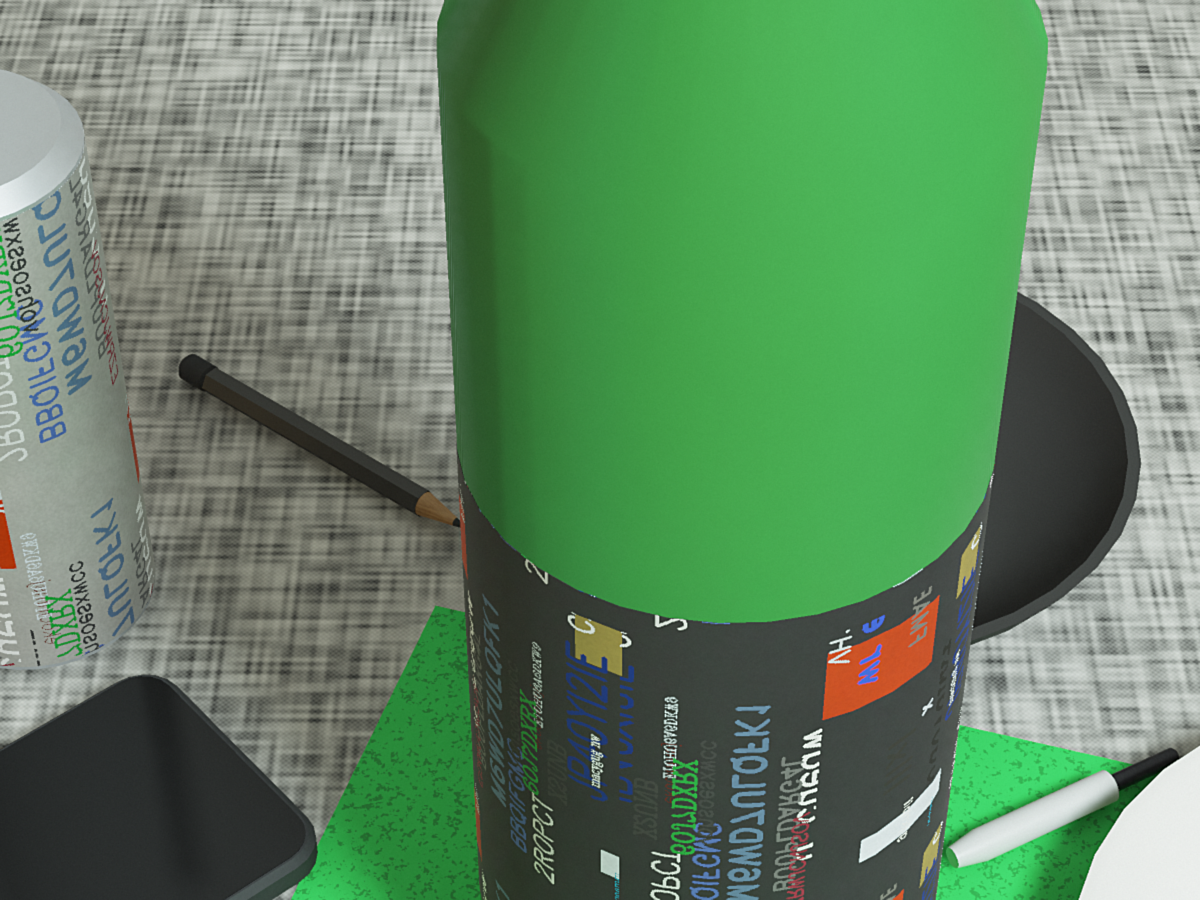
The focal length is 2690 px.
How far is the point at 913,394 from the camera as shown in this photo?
1.271 feet

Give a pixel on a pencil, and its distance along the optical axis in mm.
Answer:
[314,439], 659 mm

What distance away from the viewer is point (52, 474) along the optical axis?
57.1 centimetres

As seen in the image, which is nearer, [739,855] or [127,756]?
[739,855]

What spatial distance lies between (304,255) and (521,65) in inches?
14.31

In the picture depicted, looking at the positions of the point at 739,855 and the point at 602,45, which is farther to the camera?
the point at 739,855

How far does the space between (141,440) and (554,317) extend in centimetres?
30.8

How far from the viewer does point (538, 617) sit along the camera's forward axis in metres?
0.42

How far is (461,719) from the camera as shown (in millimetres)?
600

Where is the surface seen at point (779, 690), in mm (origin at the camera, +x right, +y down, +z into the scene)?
(28, 38, 420)

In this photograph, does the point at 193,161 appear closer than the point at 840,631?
No

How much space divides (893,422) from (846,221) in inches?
1.63

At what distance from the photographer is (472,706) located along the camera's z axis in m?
0.47

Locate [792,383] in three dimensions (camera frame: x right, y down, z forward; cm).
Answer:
(2.7, -0.9, 37.7)

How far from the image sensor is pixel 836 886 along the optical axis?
460 mm

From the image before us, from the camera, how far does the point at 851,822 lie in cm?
45.0

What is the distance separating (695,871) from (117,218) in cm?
34.5

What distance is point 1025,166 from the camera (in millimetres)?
382
